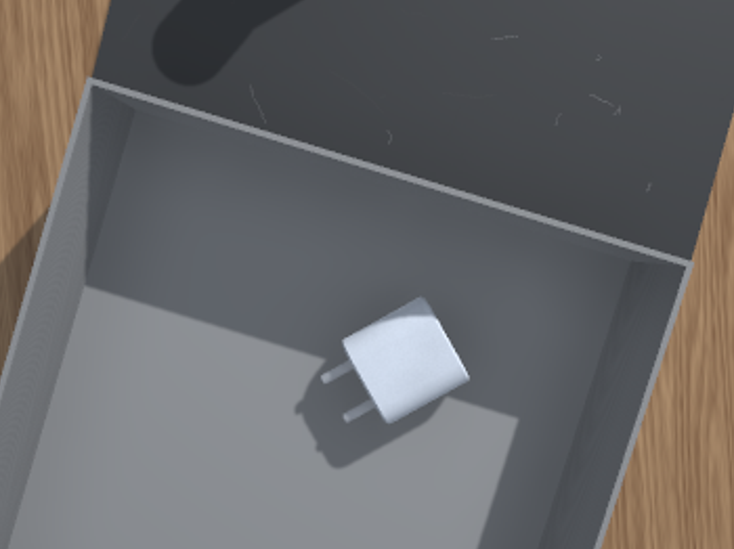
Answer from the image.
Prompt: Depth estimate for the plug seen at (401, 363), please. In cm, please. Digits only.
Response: 33

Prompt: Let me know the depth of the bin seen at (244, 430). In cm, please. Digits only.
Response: 36

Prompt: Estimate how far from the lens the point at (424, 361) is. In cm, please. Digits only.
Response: 33

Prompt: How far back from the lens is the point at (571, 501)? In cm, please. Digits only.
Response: 34

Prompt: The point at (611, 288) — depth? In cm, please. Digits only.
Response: 36

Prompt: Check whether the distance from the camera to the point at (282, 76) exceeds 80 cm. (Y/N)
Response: N

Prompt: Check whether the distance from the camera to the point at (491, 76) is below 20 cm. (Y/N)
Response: N

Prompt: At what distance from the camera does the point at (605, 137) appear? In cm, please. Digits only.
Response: 36

